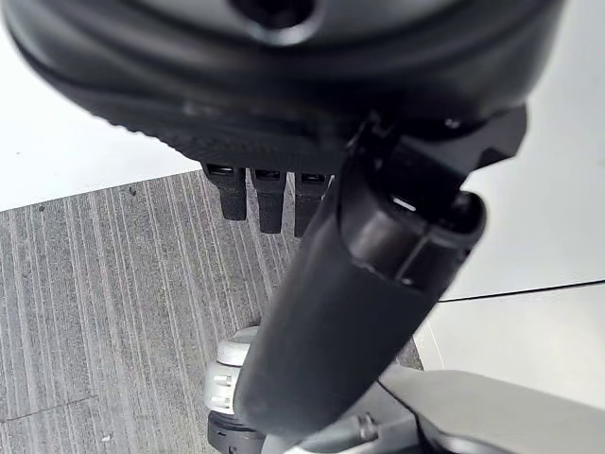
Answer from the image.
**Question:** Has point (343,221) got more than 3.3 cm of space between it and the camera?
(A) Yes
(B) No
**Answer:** A

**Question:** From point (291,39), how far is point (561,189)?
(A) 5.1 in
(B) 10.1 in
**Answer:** B

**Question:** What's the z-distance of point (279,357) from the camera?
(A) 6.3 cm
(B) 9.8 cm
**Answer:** A

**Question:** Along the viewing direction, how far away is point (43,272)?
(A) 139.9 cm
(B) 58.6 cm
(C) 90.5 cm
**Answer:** B

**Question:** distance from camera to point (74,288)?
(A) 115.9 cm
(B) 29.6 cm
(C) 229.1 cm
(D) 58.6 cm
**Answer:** D

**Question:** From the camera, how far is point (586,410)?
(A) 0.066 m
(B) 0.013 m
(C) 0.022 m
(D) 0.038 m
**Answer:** A

